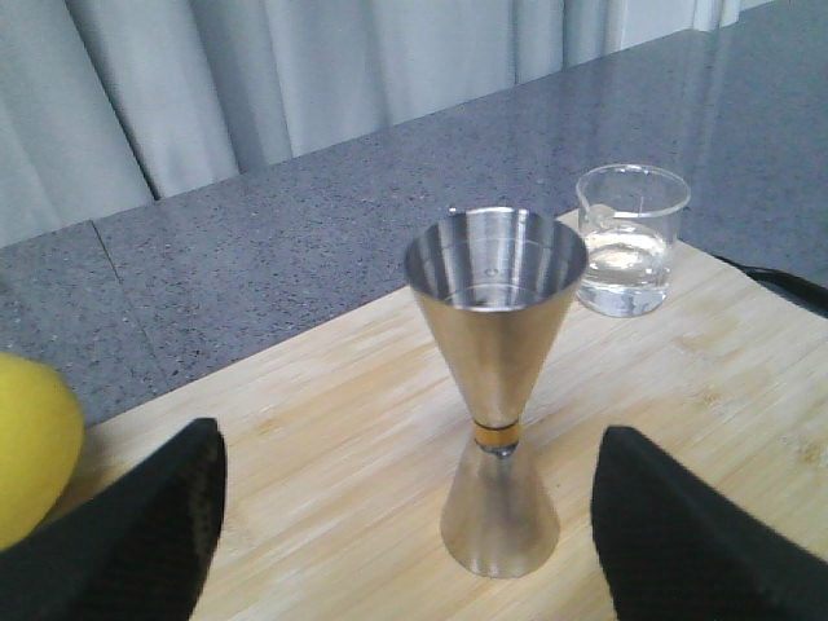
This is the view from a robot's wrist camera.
Q1. how much further does the gripper need to advance to be level with the jigger at pixel [493, 272]
(in cm) Number only.
A1. 7.1

Q2. What lateral correction lines the TCP up with the jigger at pixel [493, 272] (cm)? Number only. Positive means left.
A2. -2.3

Q3. Along the hand's up/down axis, how far is the jigger at pixel [493, 272] from the gripper's pointing line (cm)? Number only. Positive means up.
A3. 1.2

